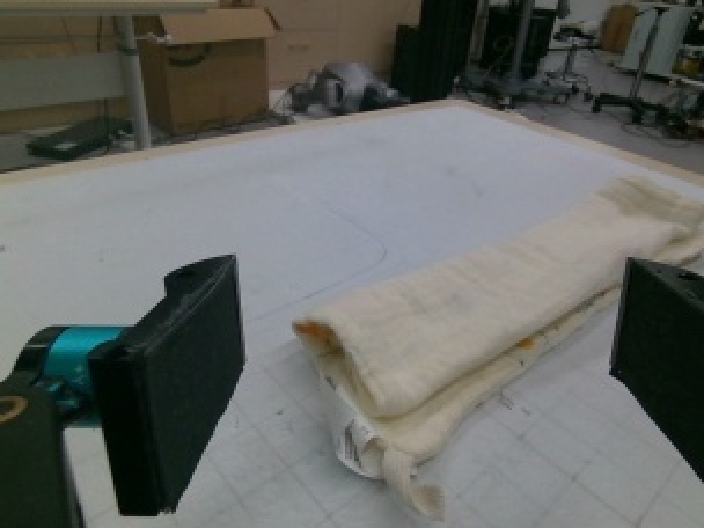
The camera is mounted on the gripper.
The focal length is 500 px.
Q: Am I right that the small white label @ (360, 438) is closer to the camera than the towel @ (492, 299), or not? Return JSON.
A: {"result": true}
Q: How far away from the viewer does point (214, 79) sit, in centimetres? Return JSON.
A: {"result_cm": 233.1}
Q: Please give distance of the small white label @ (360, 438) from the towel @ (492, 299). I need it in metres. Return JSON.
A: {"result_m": 0.106}
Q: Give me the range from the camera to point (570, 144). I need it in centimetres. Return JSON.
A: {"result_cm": 53.8}
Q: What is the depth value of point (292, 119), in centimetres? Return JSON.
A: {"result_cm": 260.5}
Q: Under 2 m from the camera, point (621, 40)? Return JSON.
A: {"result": false}
